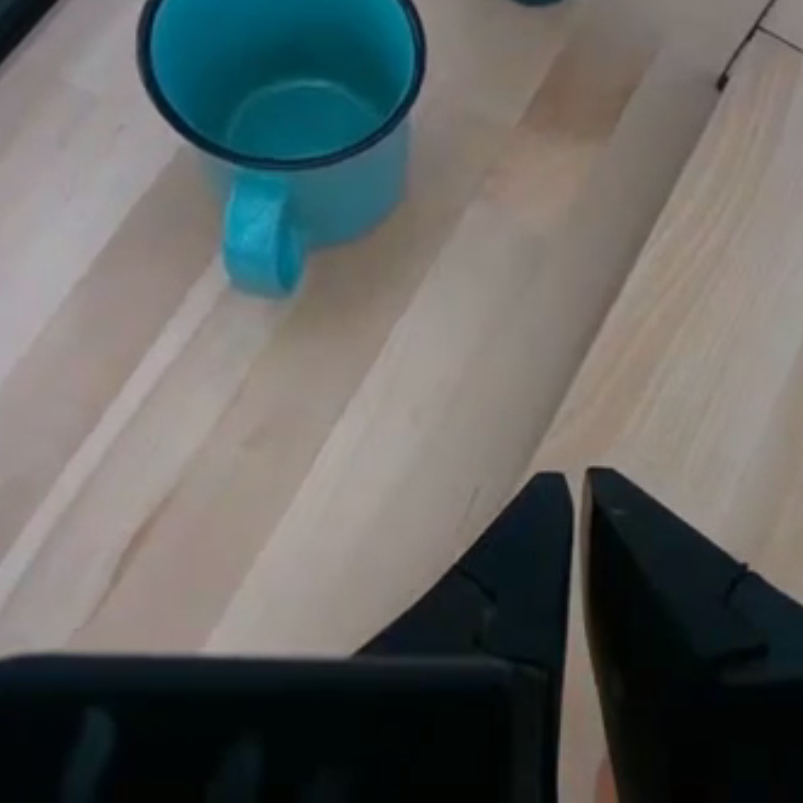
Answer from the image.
If the handle were pushed to the left in the image, would it end up nearer the photo's centre?
[1] yes
[2] no
[2]

After spinning the image a half circle, would the handle lie right or left of centre?
[1] right
[2] left
[1]

Would a gripper starting at the right edge of the image have less or more risk of hitting the teal mug than one at the left edge?
[1] less
[2] more
[1]

Calling sorted(objects, key=lambda o: o.y) on pixel coordinates with y pointing down, which is last, the teal mug or the handle?
[1] the teal mug
[2] the handle
[2]

To drag the teal mug toward the middle of the image, which side of it do you hold, left or right?
[1] right
[2] left
[1]

